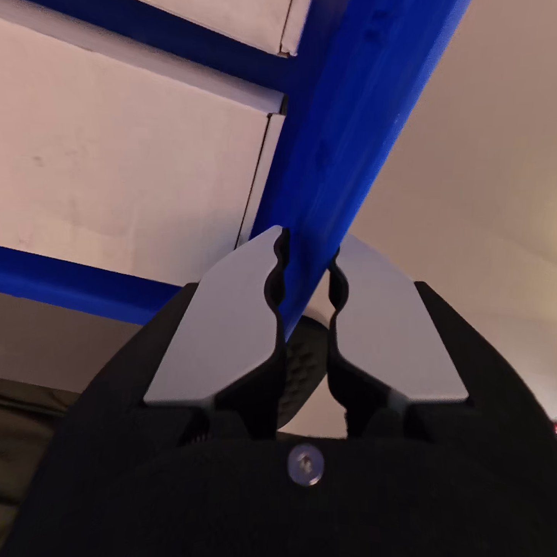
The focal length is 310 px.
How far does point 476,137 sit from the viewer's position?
163 mm

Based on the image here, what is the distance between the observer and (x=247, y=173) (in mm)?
135

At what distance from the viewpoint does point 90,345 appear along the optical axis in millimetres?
312

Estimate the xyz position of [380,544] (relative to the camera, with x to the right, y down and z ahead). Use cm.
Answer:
(1.4, 3.6, 4.5)

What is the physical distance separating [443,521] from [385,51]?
0.109 m

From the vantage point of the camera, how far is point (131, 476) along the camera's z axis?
0.055 metres

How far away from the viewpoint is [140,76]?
114mm

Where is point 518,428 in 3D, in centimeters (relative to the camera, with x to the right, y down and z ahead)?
(4.6, 2.8, 5.7)

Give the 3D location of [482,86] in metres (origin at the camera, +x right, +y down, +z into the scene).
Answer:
(0.111, -0.105, 0.147)

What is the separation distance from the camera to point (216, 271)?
0.341ft

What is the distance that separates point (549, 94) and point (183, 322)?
0.707 ft

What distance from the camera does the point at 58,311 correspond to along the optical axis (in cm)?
28.4

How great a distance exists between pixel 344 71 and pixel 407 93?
0.051 m

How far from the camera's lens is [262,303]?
0.296 feet

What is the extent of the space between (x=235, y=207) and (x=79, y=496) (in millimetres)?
113

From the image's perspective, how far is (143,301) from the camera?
0.206m
